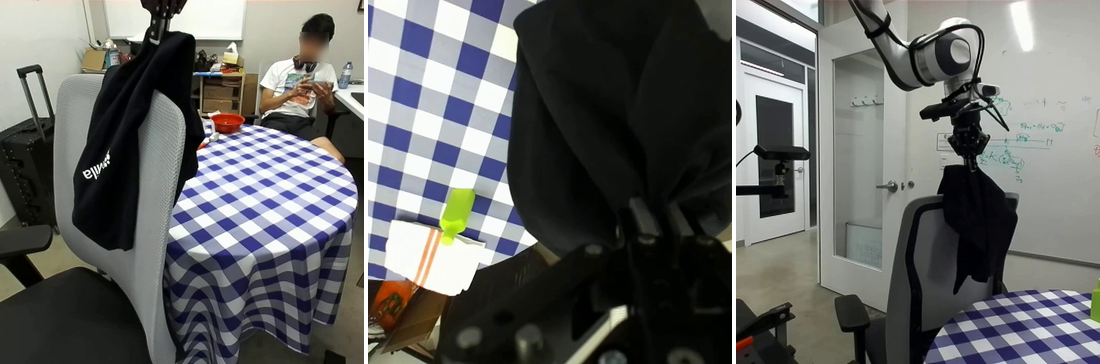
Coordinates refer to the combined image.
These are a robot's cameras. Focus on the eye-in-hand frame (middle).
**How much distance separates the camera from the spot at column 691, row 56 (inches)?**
6.6 in from the camera.

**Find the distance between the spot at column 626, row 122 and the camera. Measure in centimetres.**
It's 17.7 cm away.

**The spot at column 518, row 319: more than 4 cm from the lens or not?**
Yes.

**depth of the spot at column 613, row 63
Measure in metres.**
It's 0.180 m away.

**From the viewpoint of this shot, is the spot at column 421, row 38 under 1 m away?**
Yes.

